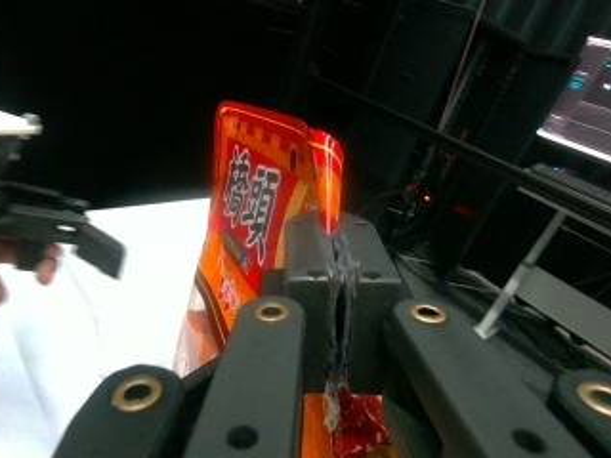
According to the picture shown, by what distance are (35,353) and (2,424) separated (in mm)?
78

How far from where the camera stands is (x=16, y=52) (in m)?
0.946

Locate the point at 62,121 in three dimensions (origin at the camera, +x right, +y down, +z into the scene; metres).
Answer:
(-0.661, -0.293, 1.086)

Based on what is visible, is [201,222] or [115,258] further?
[201,222]

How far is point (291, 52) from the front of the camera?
144.8cm

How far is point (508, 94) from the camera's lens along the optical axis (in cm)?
187.6

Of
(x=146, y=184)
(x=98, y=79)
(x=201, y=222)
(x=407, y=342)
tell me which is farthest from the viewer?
(x=146, y=184)

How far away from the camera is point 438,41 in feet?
5.004

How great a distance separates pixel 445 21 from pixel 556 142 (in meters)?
0.579

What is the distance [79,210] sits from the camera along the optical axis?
0.292m

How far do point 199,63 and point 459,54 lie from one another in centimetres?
90.5

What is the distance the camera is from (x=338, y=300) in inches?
3.25

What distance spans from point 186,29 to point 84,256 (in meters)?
1.109

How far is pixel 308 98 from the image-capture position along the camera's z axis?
1698mm

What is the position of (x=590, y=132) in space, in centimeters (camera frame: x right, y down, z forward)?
(96.5, -32.7, 145.0)

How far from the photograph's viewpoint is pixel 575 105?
1.469 m

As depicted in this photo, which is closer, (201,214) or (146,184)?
(201,214)

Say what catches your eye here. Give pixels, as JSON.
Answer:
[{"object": "bag", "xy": [262, 218]}]
